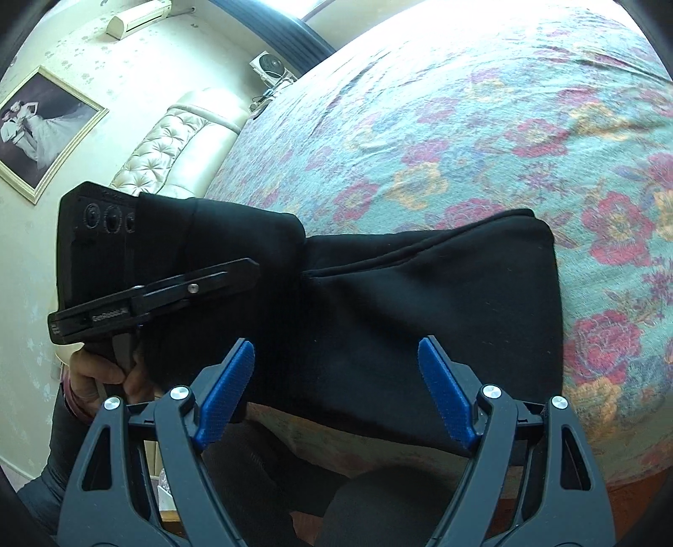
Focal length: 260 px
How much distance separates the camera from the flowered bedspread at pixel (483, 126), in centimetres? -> 24.3 centimeters
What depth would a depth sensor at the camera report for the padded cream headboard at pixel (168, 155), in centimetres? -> 119.5 centimeters
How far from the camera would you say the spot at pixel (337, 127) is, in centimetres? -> 51.3 centimeters
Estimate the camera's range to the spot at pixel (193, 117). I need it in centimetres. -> 132.6 centimeters
